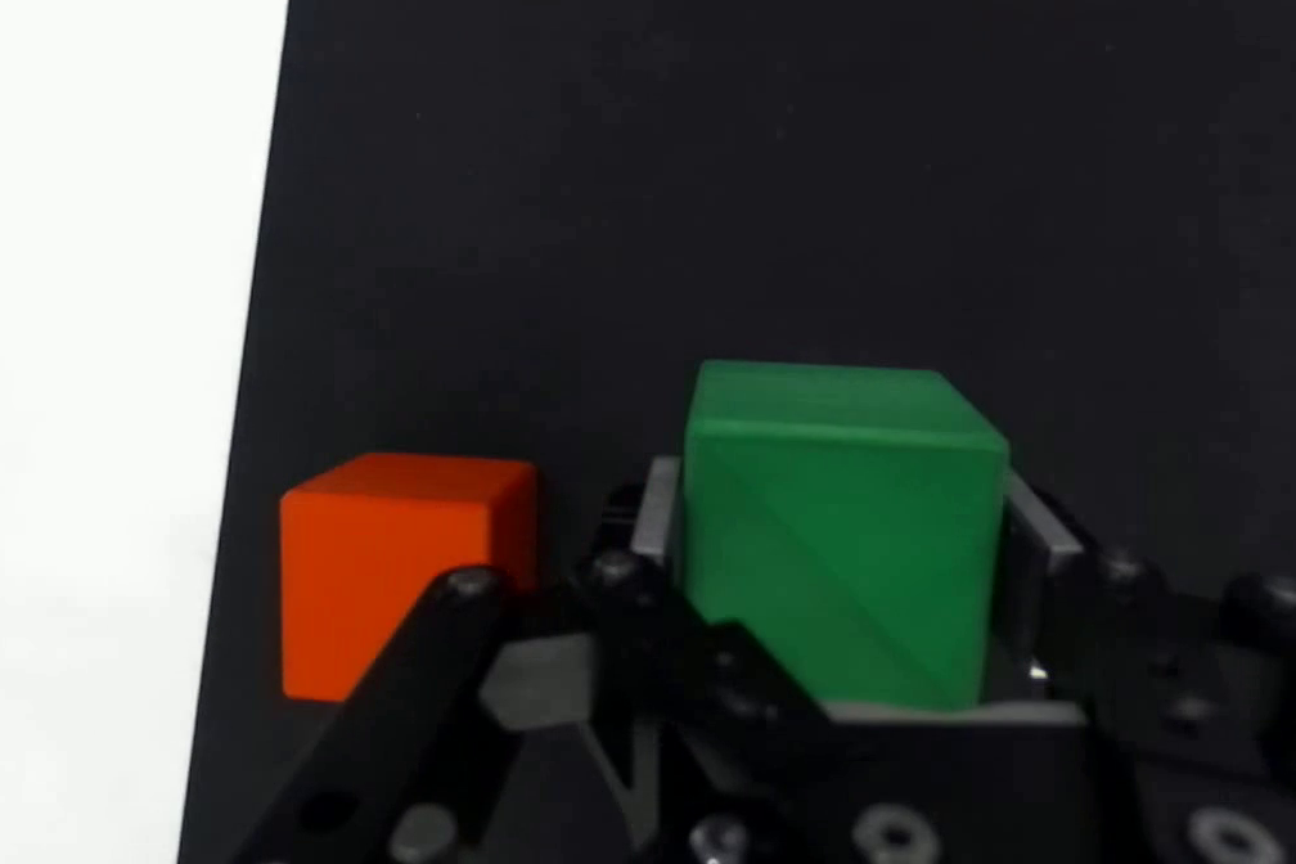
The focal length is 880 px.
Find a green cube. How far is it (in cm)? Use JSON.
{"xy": [842, 556], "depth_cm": 14.4}
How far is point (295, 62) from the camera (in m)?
0.238
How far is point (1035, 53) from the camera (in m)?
0.219
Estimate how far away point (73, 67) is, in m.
0.246
